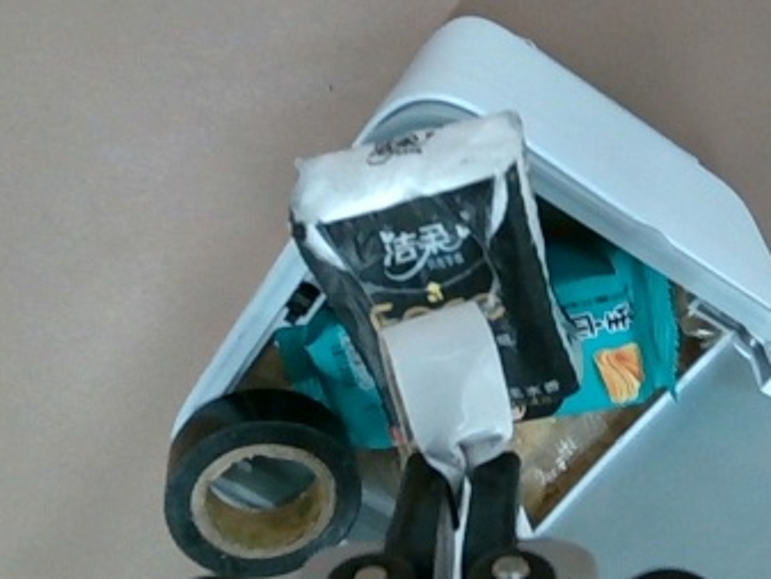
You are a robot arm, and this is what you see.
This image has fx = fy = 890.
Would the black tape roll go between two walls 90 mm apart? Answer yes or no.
Yes.
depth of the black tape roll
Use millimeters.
261
